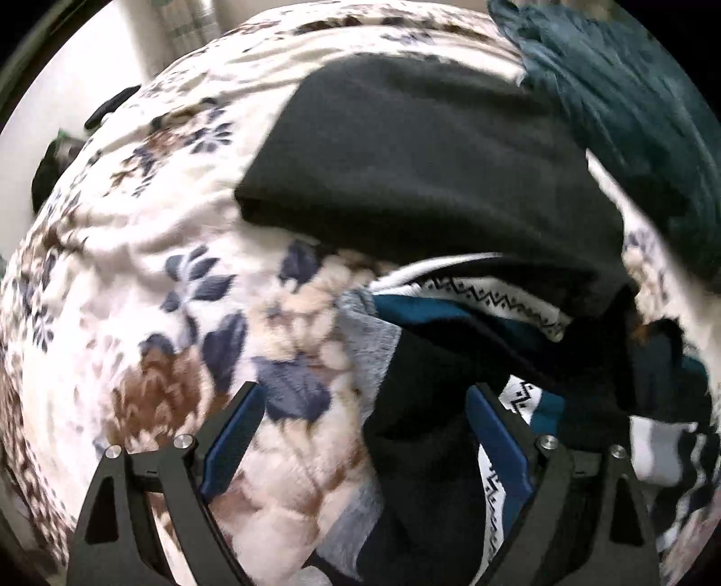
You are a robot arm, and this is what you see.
Relative to the camera, is point 192,152 farther off than point 390,121? Yes or no?
=> yes
How much distance lies between point 571,169 and point 553,139, point to point? No need to be exact.
=> about 42 millimetres
checking depth order, point 158,130 or point 571,169 nearer the camera?
=> point 571,169
How much is the distance from point 158,130 to point 192,152? No need to be exact.
=> about 128 millimetres
distance camera point 553,139
No need to be exact.
=> about 191 millimetres
What is the distance between point 276,155 and point 196,255, measured point to point? No need to be exact.
=> about 92 millimetres
the depth at point 276,155? No need to be exact.
=> about 170 millimetres
Are the camera and point 196,255 more than 300 millimetres apart? Yes or no?
=> no
